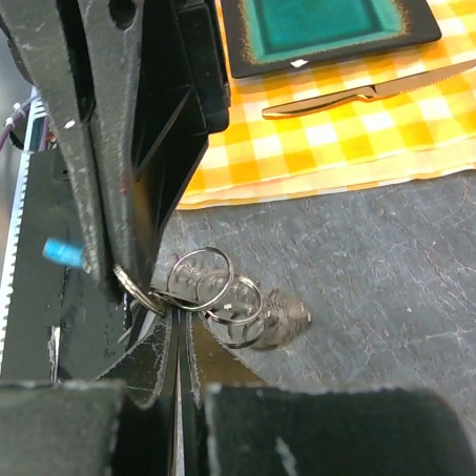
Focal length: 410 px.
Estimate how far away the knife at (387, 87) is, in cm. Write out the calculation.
Real span ~ 19.8 cm
Edges: (263, 117), (466, 69)
Span in the image = sqrt((466 - 263)**2 + (117 - 69)**2) = 209 px
Distance = focal length * real span / span in the image = 410 * 19.8 / 209 = 38.8 cm
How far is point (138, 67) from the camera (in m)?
0.116
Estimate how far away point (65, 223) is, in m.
0.411
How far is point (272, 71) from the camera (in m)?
0.428
